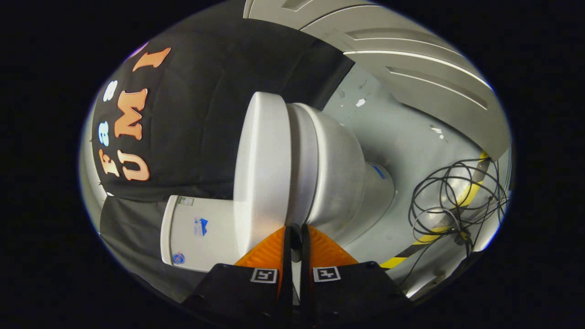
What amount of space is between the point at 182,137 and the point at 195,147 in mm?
126

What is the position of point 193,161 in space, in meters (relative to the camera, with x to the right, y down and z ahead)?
(-0.738, -0.072, 0.891)

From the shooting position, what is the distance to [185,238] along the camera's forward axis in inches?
12.97

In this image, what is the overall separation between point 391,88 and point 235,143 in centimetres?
91.9

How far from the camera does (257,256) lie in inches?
3.46

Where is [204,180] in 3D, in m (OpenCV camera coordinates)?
(-0.748, 0.093, 1.061)

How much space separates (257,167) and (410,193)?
424 mm

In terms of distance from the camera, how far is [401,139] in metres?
0.388

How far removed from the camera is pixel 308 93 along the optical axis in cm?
82.2

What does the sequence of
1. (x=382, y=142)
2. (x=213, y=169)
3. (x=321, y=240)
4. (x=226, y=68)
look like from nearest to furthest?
1. (x=321, y=240)
2. (x=382, y=142)
3. (x=226, y=68)
4. (x=213, y=169)

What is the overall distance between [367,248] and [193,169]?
3.872ft

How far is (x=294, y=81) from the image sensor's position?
733 millimetres

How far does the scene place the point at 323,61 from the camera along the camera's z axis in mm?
668

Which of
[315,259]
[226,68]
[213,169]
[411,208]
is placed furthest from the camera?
[213,169]

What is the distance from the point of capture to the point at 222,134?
831 mm

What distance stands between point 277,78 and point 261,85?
0.101m

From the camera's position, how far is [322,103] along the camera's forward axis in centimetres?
87.2

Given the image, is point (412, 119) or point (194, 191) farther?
point (194, 191)

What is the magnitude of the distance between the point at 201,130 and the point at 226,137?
18.1 centimetres

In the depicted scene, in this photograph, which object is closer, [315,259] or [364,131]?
[315,259]

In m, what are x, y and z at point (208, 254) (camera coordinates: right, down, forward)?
(-0.270, 0.294, 0.327)

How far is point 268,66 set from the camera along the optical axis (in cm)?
62.3

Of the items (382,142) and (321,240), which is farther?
(382,142)
